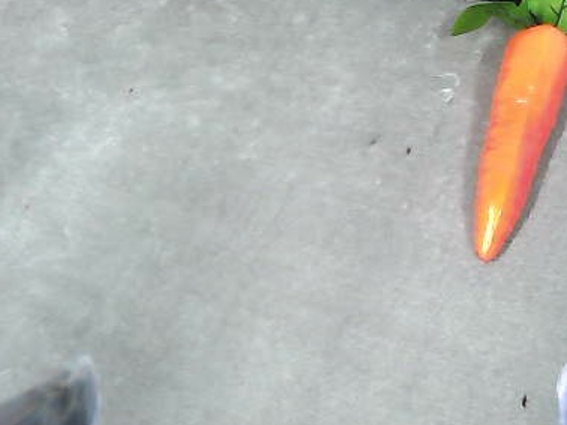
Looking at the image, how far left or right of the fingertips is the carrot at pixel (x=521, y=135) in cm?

10.2 cm to the right.

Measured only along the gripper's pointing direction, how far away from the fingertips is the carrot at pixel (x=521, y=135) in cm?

Approx. 24.9 cm.

